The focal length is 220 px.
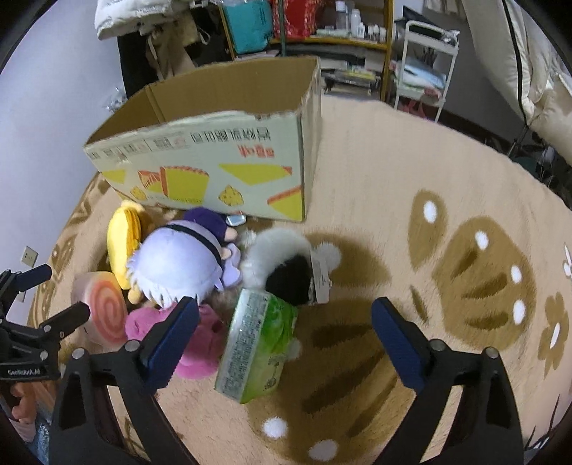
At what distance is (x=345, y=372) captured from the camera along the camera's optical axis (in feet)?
0.486

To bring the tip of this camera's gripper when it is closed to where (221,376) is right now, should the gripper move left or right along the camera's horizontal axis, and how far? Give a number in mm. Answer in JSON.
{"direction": "left", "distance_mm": 41}

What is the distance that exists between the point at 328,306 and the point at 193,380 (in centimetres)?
13.9

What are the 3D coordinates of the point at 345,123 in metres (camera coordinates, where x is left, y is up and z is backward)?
(-0.088, 0.167, -0.284)

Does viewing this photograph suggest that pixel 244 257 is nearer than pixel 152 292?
No

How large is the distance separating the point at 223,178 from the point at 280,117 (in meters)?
0.077

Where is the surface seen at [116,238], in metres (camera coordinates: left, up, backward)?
(0.173, -0.001, -0.178)

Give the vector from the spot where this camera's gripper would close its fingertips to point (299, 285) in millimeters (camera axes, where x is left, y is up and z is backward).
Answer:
(-9, 4, -20)

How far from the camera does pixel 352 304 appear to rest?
0.565 ft

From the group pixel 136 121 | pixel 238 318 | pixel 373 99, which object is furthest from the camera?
pixel 373 99

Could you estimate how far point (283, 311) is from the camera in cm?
13.7

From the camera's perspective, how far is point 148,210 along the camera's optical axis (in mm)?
243

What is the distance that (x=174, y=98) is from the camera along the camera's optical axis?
0.241 m

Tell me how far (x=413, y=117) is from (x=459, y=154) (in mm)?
107

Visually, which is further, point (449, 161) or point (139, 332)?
point (449, 161)

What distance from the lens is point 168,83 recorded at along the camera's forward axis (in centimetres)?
21.7

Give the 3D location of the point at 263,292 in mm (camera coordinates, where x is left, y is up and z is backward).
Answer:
(13, -34, -133)

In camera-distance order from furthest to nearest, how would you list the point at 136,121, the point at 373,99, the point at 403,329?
the point at 373,99 > the point at 136,121 > the point at 403,329

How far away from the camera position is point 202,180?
6.94 inches

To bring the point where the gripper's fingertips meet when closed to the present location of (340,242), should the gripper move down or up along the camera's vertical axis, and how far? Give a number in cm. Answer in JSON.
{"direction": "up", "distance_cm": 3.2}

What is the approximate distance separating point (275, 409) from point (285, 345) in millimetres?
66

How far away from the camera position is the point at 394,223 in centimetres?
20.0

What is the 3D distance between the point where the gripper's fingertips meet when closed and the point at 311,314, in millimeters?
56

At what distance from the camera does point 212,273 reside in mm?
159

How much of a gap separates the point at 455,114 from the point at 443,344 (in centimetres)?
141.9

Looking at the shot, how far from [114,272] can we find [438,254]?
32.7cm

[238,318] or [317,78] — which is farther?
[317,78]
